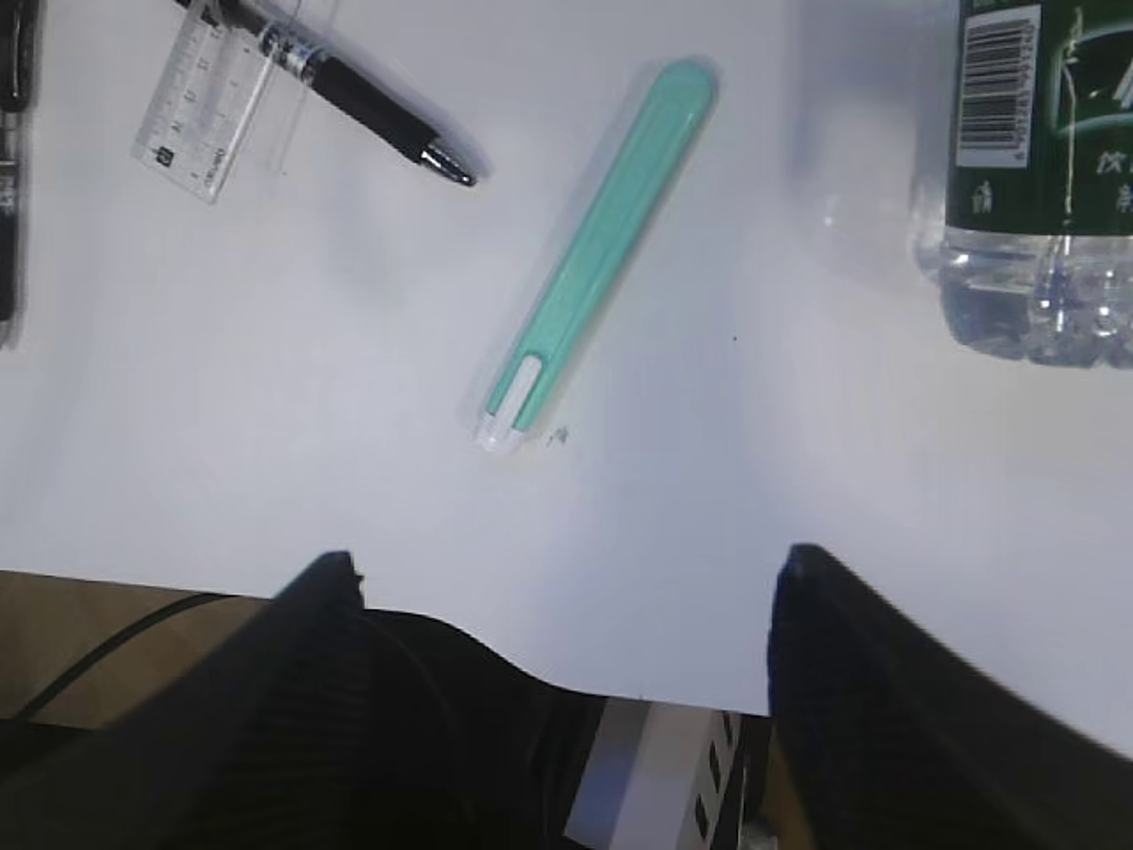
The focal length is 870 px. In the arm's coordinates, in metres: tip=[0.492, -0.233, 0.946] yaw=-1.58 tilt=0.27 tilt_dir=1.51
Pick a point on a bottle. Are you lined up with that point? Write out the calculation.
Bottle: pixel (1045, 160)
Spot straight below the gripper: (690, 278)
Offset right in the image ≈ 0.075 m
Offset up in the image ≈ 0.044 m
Image right, in the arm's axes = (cos(yaw), sin(yaw)) = (cos(-1.58), sin(-1.58)) = (-0.009, -1.000)
Image up, in the arm's axes = (-sin(yaw), cos(yaw)) = (1.000, -0.009)
Move = offset right × image right + offset up × image up = 0.075 × (-0.009, -1.000) + 0.044 × (1.000, -0.009) = (0.043, -0.075) m
Goal = tip + move = (0.492, -0.233) + (0.043, -0.075) = (0.535, -0.308) m
Length of the move = √(0.043² + (-0.075)²) = 0.086 m
Lined up (within 0.02 m)? 0.086 ≥ 0.02, so no
